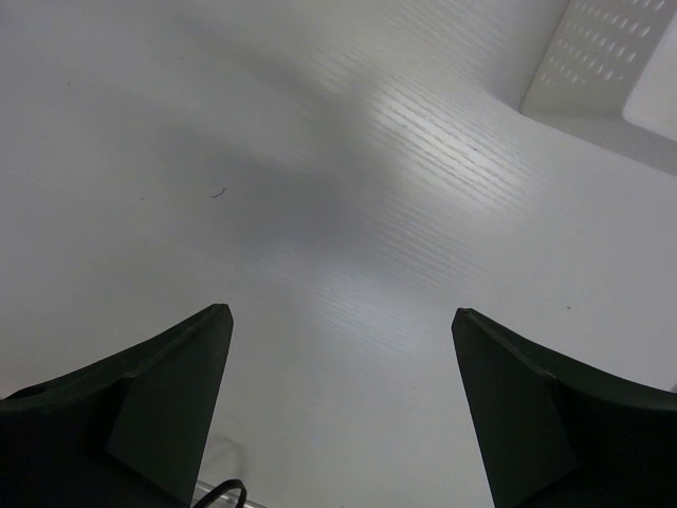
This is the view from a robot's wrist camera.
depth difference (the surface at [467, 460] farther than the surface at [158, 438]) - 244 millimeters
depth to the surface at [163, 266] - 282 millimeters
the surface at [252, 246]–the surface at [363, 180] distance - 85 millimeters
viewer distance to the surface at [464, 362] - 136 millimeters
